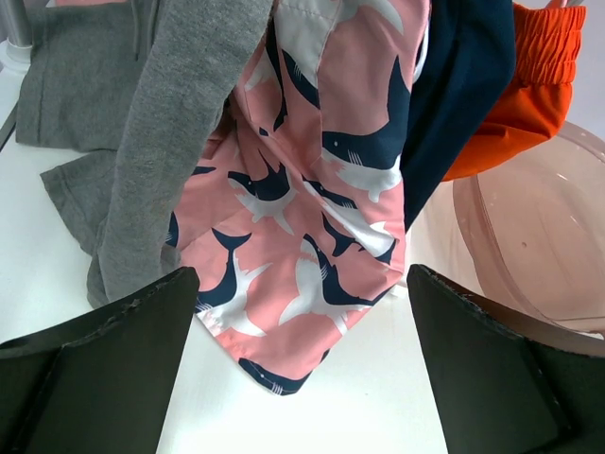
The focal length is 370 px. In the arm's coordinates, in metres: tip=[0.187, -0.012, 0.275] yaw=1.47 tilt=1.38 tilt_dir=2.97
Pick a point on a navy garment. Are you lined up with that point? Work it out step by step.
Navy garment: at (469, 66)
Going straight down, the gripper lands at: (215, 365)
Gap right in the picture ≈ 0.093 m
Gap up in the picture ≈ 0.127 m
Picture right, in the arm's axes = (cos(yaw), sin(yaw)) = (cos(1.47), sin(1.47)) = (0.101, 0.995)
Picture up, in the arm's axes = (-sin(yaw), cos(yaw)) = (-0.995, 0.101)
Move = gap right × picture right + gap up × picture up = 0.093 × (0.101, 0.995) + 0.127 × (-0.995, 0.101) = (-0.117, 0.105) m
Target = tip + move = (0.187, -0.012) + (-0.117, 0.105) = (0.070, 0.093) m
Length of the move = √((-0.117)² + 0.105²) = 0.157 m
Lined up (within 0.02 m)? 0.157 ≥ 0.02, so no
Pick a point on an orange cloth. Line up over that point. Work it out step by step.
Orange cloth: at (527, 113)
Going straight down, the gripper lands at: (215, 365)
Gap right in the picture ≈ 0.175 m
Gap up in the picture ≈ 0.144 m
Picture right, in the arm's axes = (cos(yaw), sin(yaw)) = (cos(1.47), sin(1.47)) = (0.101, 0.995)
Picture up, in the arm's axes = (-sin(yaw), cos(yaw)) = (-0.995, 0.101)
Move = gap right × picture right + gap up × picture up = 0.175 × (0.101, 0.995) + 0.144 × (-0.995, 0.101) = (-0.126, 0.189) m
Target = tip + move = (0.187, -0.012) + (-0.126, 0.189) = (0.061, 0.177) m
Length of the move = √((-0.126)² + 0.189²) = 0.227 m
Already lined up (within 0.02 m)? 0.227 ≥ 0.02, so no
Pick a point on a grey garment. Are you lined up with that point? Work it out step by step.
Grey garment: at (206, 40)
Going straight down, the gripper lands at: (215, 365)
Gap right in the picture ≈ -0.050 m
Gap up in the picture ≈ 0.089 m
Picture right, in the arm's axes = (cos(yaw), sin(yaw)) = (cos(1.47), sin(1.47)) = (0.101, 0.995)
Picture up, in the arm's axes = (-sin(yaw), cos(yaw)) = (-0.995, 0.101)
Move = gap right × picture right + gap up × picture up = -0.050 × (0.101, 0.995) + 0.089 × (-0.995, 0.101) = (-0.094, -0.041) m
Target = tip + move = (0.187, -0.012) + (-0.094, -0.041) = (0.093, -0.053) m
Length of the move = √((-0.094)² + (-0.041)²) = 0.103 m
Lined up (within 0.02 m)? 0.103 ≥ 0.02, so no
